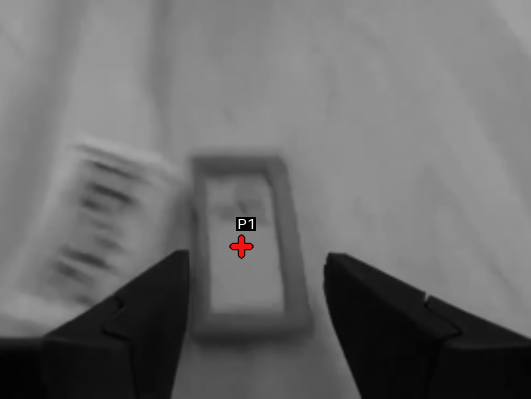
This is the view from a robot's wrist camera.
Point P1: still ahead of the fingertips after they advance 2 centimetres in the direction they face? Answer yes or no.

No

